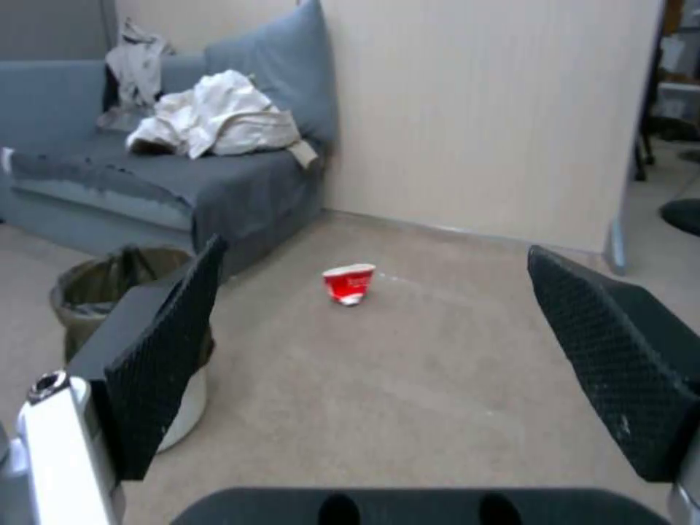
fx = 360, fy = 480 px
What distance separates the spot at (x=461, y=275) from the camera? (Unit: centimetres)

approximately 120.0 centimeters

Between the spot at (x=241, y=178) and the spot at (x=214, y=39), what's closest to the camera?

the spot at (x=241, y=178)

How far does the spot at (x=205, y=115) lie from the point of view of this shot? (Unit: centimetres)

approximately 130.8 centimeters

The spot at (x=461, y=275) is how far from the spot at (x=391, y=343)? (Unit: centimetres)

approximately 40.3 centimeters

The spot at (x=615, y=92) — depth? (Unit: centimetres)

approximately 115.5 centimeters

